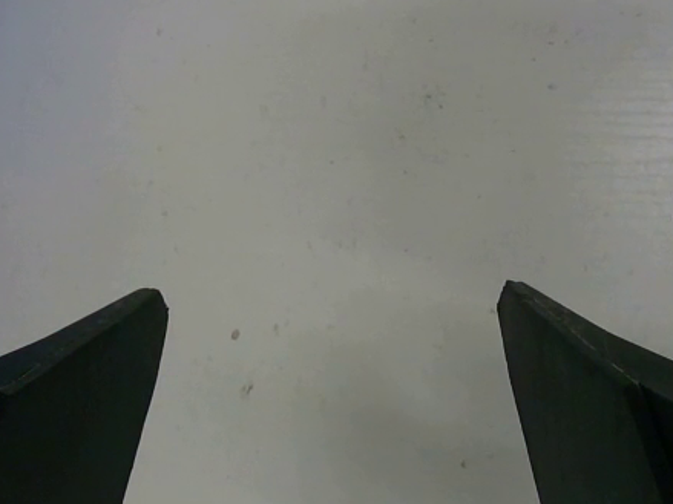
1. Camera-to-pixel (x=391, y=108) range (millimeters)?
264
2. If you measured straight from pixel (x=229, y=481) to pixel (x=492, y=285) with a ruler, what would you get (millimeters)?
163
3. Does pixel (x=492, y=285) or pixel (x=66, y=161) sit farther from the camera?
pixel (x=66, y=161)
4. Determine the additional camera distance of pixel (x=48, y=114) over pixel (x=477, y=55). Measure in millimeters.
131
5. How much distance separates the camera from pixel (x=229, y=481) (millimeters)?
302
